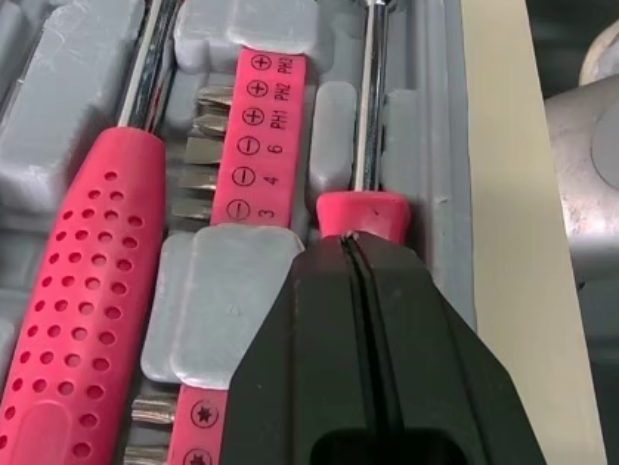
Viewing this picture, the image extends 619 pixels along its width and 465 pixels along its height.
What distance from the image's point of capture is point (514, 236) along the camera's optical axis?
0.13 meters

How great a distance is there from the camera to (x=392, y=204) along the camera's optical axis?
11.2 cm

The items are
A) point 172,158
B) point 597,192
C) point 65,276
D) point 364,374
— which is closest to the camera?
point 364,374

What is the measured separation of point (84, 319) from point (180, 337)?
18 mm

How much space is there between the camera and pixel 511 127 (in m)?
0.14

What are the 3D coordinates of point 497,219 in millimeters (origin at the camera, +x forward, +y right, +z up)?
(133, 43, 3)

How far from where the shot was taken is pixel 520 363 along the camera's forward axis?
122 millimetres

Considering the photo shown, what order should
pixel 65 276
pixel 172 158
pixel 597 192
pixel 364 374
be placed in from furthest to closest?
pixel 597 192, pixel 172 158, pixel 65 276, pixel 364 374

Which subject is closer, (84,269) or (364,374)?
(364,374)

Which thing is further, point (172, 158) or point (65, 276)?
point (172, 158)

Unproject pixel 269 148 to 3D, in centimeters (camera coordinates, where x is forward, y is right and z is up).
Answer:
(12.2, -0.9, 1.8)

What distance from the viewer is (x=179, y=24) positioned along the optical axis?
137mm

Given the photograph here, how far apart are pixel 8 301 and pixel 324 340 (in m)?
0.08

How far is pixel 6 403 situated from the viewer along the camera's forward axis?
10.0 centimetres

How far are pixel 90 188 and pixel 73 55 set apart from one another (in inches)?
1.49

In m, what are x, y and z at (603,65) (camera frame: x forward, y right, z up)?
(0.937, 0.479, 0.273)

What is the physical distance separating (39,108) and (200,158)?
38mm

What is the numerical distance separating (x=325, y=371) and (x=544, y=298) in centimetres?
8.2

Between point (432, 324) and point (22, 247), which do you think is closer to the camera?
point (432, 324)

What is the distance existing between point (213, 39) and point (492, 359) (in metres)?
0.10

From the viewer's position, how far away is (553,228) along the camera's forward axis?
13.5cm

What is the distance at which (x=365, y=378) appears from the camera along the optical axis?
6.3 cm

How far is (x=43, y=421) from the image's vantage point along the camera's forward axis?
0.10m
